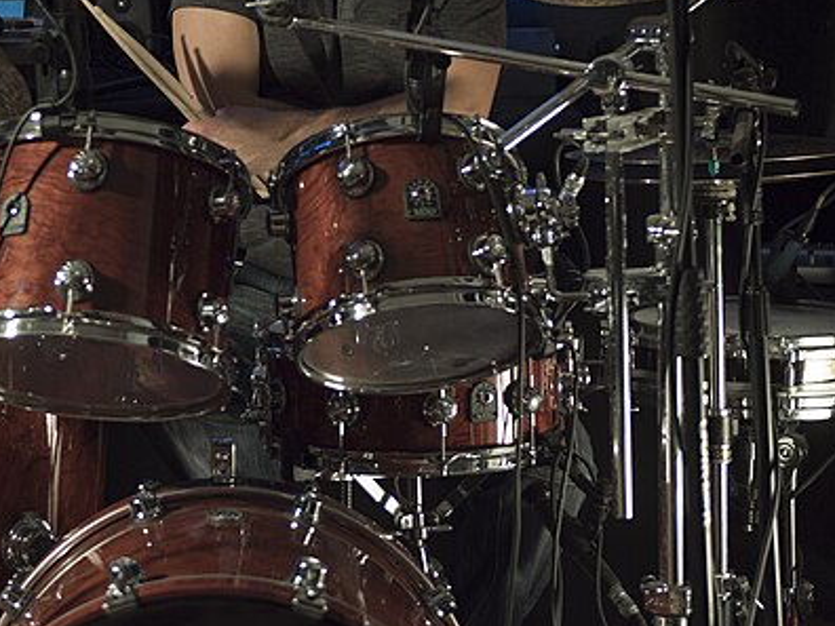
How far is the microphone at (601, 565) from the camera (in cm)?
323.4
